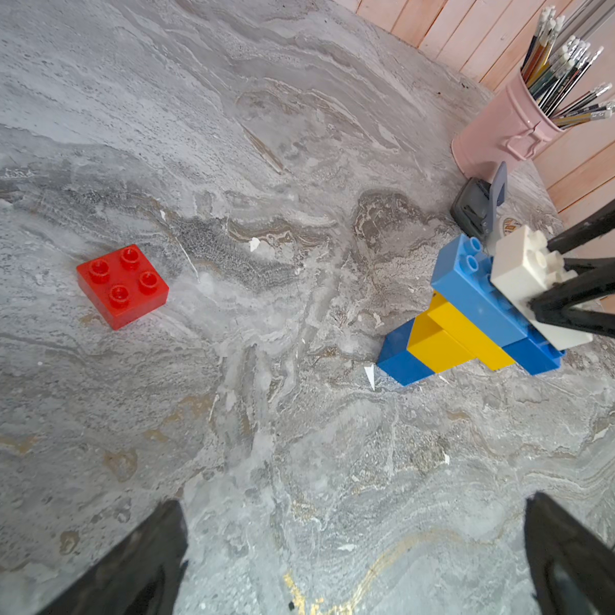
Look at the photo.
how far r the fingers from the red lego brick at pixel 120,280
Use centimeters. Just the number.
16.9
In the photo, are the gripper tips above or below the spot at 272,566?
above
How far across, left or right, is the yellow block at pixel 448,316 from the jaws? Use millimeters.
right 57
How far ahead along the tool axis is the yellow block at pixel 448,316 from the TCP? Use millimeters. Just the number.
125
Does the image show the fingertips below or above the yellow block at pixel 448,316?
below
